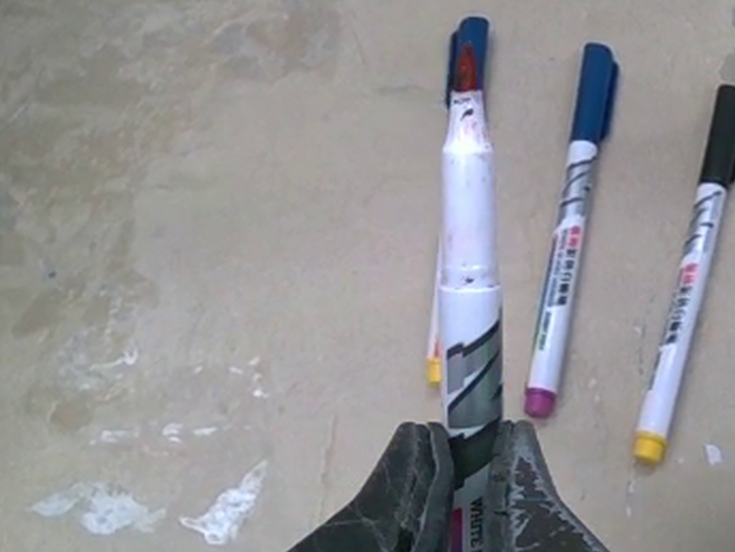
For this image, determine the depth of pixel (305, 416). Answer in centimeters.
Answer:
30.7 centimeters
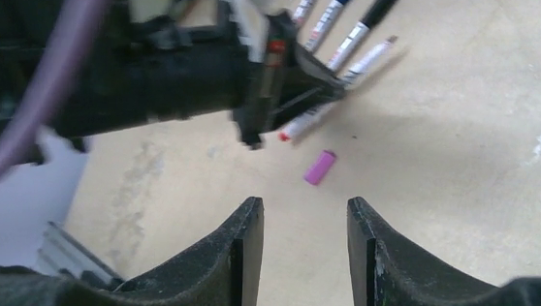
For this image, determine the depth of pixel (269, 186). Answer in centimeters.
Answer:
40.0 centimeters
